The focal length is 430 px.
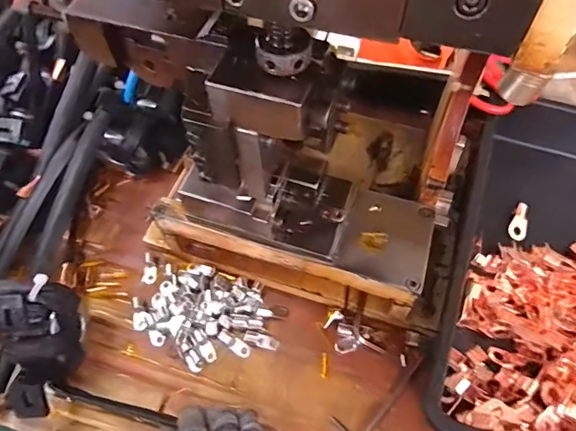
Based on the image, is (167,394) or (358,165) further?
(358,165)

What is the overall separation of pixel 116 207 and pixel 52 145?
9.1 centimetres

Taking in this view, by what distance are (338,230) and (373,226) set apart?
31mm

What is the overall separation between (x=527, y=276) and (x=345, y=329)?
180 mm

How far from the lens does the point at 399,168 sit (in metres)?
0.483

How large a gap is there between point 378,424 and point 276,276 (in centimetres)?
15.7

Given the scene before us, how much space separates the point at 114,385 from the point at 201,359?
80 millimetres

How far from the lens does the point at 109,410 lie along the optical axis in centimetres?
37.1

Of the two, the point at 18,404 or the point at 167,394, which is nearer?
the point at 18,404

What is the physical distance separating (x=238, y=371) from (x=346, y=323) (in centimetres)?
10.8

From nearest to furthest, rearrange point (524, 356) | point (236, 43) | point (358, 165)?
point (236, 43)
point (524, 356)
point (358, 165)

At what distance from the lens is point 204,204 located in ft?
1.149

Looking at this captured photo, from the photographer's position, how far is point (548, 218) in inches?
22.59

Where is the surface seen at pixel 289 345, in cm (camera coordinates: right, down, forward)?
(0.1, 12.0, 39.4)

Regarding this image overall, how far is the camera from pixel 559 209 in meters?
0.565

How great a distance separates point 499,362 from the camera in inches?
14.57

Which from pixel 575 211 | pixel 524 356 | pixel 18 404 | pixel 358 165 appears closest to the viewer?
pixel 18 404

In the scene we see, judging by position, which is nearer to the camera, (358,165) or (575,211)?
(358,165)

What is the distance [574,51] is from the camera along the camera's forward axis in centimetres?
60.9

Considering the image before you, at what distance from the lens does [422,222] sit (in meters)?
0.369

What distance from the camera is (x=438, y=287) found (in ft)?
1.327

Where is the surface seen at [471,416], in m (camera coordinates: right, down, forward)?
(0.146, 0.161, 0.340)

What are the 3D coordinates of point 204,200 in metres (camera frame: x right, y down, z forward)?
(-0.067, -0.012, 0.343)
